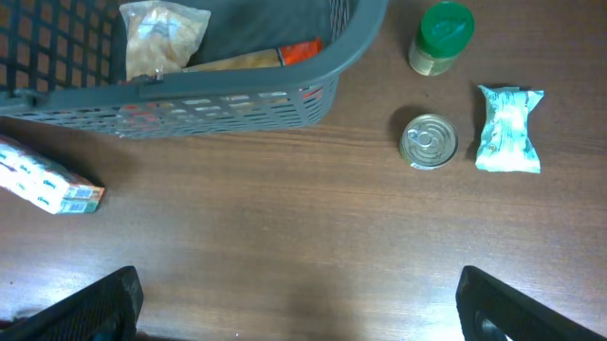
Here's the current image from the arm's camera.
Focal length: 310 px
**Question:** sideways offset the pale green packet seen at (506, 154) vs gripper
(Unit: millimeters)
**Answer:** Probably 278 millimeters right.

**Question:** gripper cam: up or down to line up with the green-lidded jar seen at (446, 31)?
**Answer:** The answer is up.

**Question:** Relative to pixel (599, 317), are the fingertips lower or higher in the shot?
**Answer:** In the shot, the fingertips appear higher than pixel (599, 317).

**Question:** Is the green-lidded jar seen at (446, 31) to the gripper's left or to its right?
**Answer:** Right, no doubt.

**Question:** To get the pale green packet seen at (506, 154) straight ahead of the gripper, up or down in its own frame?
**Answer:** You'd move down.

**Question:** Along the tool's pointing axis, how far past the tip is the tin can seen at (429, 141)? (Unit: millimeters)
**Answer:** 336 millimeters in the pointing direction.

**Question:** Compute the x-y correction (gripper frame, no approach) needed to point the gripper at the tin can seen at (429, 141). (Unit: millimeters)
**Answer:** It's 177 millimeters right and 71 millimeters down.

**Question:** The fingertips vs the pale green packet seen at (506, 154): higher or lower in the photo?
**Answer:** The fingertips are lower in the photo.

